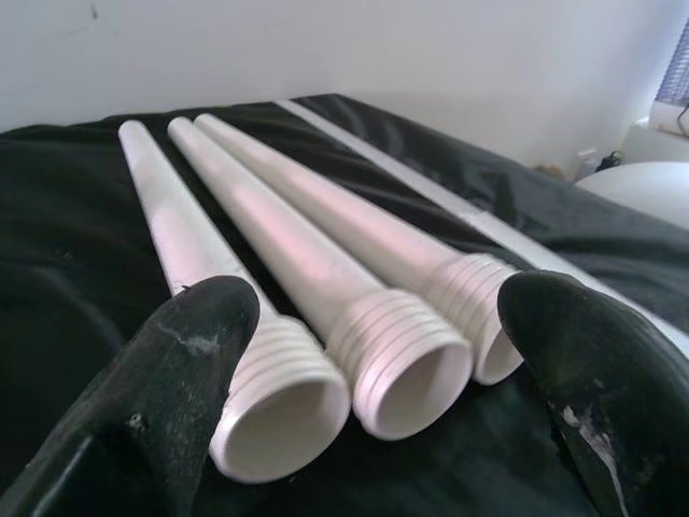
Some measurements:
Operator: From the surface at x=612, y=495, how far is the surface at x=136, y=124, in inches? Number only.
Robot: 19.7
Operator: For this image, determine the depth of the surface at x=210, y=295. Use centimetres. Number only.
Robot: 8.3
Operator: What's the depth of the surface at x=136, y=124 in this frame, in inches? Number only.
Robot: 17.9
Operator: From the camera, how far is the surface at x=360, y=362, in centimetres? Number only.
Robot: 14.9
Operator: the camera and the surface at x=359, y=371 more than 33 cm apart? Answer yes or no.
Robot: no
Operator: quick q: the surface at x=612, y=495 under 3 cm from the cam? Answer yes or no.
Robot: no
